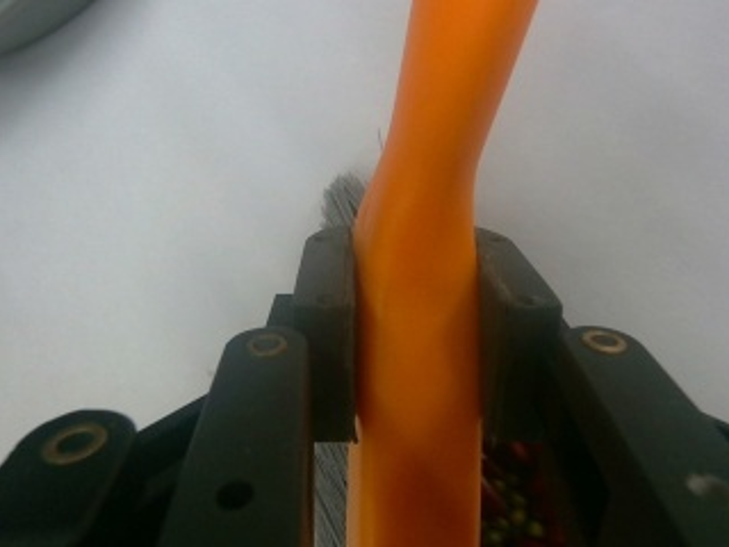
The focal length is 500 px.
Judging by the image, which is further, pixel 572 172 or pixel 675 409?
pixel 572 172

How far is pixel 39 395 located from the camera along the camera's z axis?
0.632 feet

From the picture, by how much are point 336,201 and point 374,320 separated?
0.242 ft

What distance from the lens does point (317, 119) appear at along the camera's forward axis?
0.503ft

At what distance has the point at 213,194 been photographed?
0.544 ft

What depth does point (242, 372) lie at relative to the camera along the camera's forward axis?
0.07 meters

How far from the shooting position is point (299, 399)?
0.201 ft

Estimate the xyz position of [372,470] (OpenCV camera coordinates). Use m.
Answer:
(0.001, 0.033, 0.083)

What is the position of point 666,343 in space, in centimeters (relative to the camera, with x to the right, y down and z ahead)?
(7.5, 1.7, 12.2)

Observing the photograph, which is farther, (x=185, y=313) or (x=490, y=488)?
(x=185, y=313)

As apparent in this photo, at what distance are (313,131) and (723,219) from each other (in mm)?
113

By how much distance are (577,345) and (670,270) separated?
69mm

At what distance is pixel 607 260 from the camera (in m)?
0.13

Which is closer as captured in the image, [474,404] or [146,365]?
[474,404]

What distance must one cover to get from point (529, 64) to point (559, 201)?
0.125 ft

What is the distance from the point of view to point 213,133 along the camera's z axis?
16.6 cm

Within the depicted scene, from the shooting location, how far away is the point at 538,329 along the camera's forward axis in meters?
0.07

